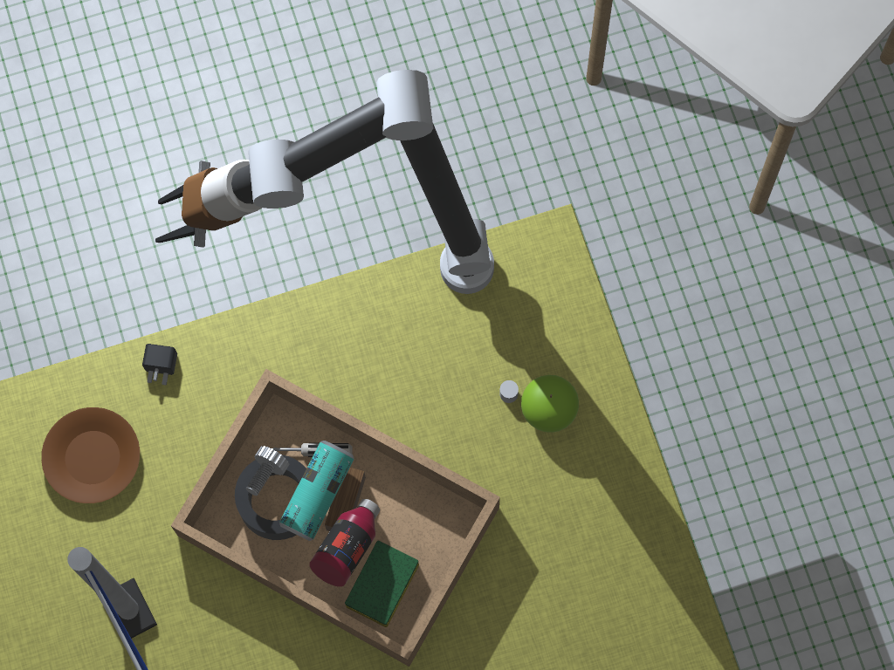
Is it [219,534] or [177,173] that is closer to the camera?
[219,534]

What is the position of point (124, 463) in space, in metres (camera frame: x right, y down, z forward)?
(-0.463, 0.185, 3.163)

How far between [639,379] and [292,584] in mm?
1016

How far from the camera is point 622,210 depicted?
155.24 inches

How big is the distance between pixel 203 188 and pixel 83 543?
2.213 ft

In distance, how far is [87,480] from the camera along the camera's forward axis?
3.162m

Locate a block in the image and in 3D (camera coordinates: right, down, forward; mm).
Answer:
(346, 496), at (-142, 228, 3109)

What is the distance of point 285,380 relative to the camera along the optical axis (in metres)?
3.126

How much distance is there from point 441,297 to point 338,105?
87.2 cm

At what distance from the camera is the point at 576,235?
326.0 cm

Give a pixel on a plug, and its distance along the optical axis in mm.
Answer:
(159, 361), 3175 mm

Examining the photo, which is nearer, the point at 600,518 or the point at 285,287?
the point at 600,518

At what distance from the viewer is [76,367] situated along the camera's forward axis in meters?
3.212

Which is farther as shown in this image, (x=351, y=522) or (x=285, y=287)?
(x=285, y=287)

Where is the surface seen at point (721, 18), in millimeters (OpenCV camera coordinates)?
(441, -509, 3545)

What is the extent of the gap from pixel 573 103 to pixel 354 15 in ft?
1.433

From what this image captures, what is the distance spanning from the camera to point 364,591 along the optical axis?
121.39 inches

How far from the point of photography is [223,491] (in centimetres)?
315.6

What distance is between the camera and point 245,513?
10.164ft
